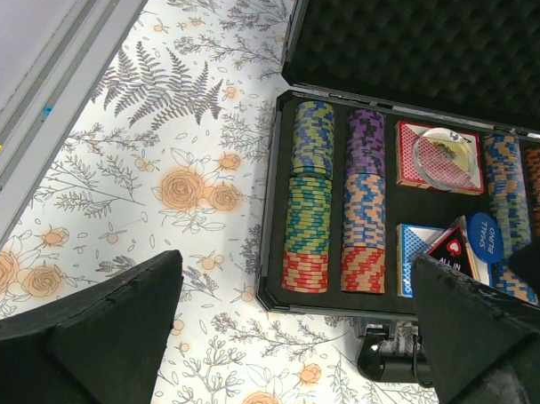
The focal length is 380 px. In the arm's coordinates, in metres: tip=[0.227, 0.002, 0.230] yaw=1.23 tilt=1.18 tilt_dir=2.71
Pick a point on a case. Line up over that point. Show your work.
Case: pixel (463, 63)
Where the gripper would land: (243, 300)
Gap right in the picture ≈ 0.190 m
Gap up in the picture ≈ 0.220 m
Picture right, in the arm's axes = (cos(yaw), sin(yaw)) = (cos(1.23), sin(1.23)) = (0.334, 0.942)
Picture up, in the arm's axes = (-sin(yaw), cos(yaw)) = (-0.942, 0.334)
Move = gap right × picture right + gap up × picture up = 0.190 × (0.334, 0.942) + 0.220 × (-0.942, 0.334) = (-0.144, 0.252) m
Target = tip + move = (0.227, 0.002) + (-0.144, 0.252) = (0.083, 0.254) m
Length of the move = √((-0.144)² + 0.252²) = 0.290 m
Already lined up (within 0.02 m)? 0.290 ≥ 0.02, so no
